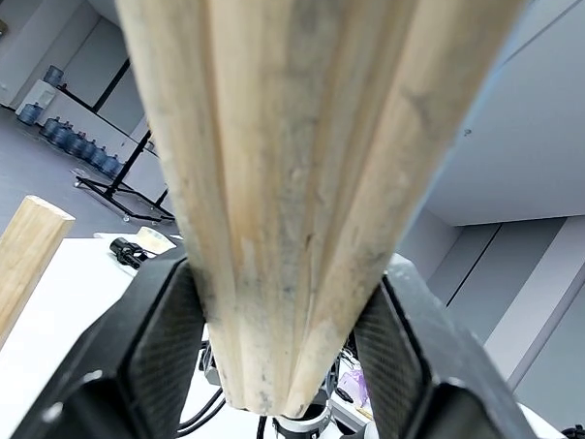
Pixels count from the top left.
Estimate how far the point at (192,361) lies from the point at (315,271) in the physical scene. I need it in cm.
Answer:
about 4.1 centimeters
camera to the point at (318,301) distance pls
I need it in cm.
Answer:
about 6.9 centimeters
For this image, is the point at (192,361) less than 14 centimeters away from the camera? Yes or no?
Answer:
yes
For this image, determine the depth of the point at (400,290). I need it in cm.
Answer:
about 6.4 centimeters
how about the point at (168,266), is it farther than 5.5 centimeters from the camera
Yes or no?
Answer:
yes
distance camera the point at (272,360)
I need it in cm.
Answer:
about 8.9 centimeters
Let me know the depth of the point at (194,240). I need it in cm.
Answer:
about 6.1 centimeters
